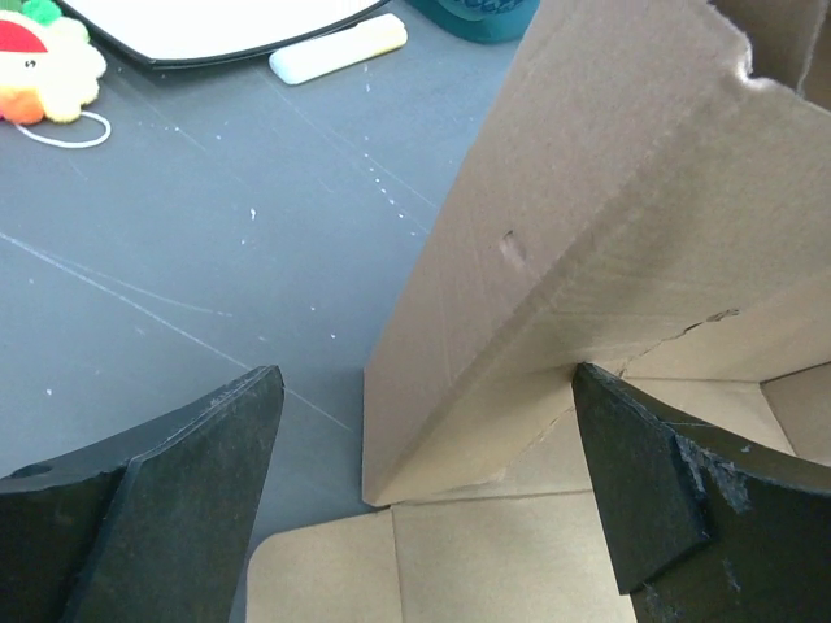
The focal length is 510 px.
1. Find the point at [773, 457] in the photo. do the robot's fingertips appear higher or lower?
In the photo, the robot's fingertips appear higher than the point at [773, 457].
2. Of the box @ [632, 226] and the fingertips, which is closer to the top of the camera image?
The box @ [632, 226] is closer to the top edge than the fingertips.
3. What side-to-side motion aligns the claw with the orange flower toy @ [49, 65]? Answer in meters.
That's 0.177 meters left.
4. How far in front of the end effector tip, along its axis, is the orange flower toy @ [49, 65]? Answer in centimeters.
Roughly 15.7 centimeters.
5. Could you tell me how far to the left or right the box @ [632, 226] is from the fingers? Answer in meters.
For the box @ [632, 226]: 0.034 meters right.
